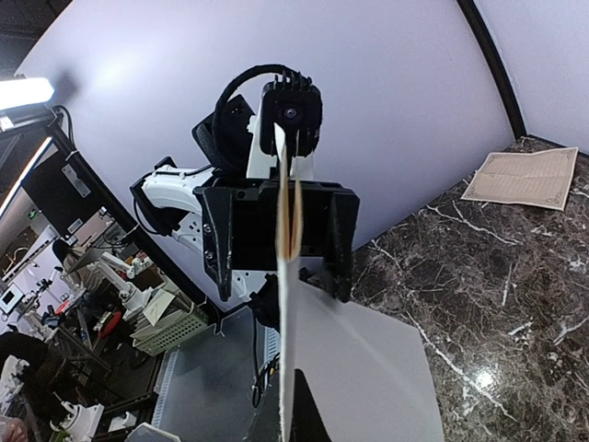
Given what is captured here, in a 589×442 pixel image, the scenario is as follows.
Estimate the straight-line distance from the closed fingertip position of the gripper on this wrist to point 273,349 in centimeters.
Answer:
59.2

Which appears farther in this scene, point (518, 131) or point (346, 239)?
point (518, 131)

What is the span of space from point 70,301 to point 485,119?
156.43 inches

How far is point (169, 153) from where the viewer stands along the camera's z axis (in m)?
0.68

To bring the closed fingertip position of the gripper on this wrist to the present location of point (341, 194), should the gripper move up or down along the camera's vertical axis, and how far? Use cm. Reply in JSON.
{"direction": "up", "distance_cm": 7.0}

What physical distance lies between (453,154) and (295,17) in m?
0.51

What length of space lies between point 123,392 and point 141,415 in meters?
2.18

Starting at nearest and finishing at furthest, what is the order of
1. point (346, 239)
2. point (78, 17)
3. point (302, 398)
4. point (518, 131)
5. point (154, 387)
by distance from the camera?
point (302, 398), point (346, 239), point (78, 17), point (518, 131), point (154, 387)

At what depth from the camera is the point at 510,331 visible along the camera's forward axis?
1.165 ft

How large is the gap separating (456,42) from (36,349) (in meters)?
3.05

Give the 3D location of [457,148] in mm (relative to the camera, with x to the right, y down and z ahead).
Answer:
(442, -188, 715)

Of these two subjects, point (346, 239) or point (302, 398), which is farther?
point (346, 239)

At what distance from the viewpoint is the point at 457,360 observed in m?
0.38

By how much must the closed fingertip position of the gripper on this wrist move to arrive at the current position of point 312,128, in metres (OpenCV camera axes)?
(0.017, -0.113, 0.106)

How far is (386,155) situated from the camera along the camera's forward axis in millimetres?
714

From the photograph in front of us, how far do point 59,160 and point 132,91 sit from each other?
34.9 cm

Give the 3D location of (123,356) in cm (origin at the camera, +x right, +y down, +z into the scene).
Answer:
(-176.3, 146.6, 290.8)

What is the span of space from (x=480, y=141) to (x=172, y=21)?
0.81 m

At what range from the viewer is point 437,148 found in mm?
713

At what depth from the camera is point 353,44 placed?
1.998 feet

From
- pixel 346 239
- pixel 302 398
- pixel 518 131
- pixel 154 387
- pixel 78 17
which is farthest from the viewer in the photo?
pixel 154 387

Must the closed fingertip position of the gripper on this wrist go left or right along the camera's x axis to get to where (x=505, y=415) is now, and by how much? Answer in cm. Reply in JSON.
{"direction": "right", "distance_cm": 27.0}

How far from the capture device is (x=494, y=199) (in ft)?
1.88

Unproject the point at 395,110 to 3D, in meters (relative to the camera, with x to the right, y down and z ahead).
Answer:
(0.254, -0.257, 0.674)

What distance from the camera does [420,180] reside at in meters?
0.74

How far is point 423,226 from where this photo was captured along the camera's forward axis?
0.66 metres

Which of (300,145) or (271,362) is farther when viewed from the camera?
(271,362)
